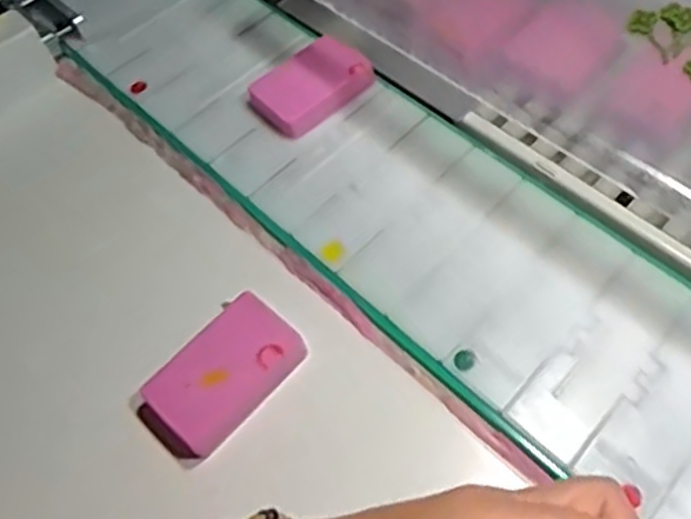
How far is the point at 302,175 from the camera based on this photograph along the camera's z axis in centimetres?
46.3

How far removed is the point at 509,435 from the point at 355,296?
10.5 cm

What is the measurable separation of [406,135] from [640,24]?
6.37 inches

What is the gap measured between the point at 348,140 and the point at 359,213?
0.055 metres

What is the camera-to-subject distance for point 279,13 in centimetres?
55.4

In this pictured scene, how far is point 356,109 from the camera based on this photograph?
483 millimetres

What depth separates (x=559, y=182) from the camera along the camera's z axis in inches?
17.38

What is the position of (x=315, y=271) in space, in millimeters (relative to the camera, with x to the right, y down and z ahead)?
(-14, 4, 438)

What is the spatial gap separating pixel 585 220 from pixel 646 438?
4.68 inches

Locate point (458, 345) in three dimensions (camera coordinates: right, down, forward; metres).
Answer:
(0.058, 0.041, 0.393)

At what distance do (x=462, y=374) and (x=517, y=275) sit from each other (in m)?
0.060

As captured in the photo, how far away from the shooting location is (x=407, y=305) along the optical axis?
0.408 metres

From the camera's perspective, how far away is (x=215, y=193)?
1.552 feet

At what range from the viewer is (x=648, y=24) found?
352 mm

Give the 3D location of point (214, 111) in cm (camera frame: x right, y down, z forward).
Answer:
(-8.1, -9.6, 49.8)

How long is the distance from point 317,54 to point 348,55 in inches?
0.75

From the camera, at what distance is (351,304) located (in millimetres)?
424

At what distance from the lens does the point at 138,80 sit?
1.726 ft
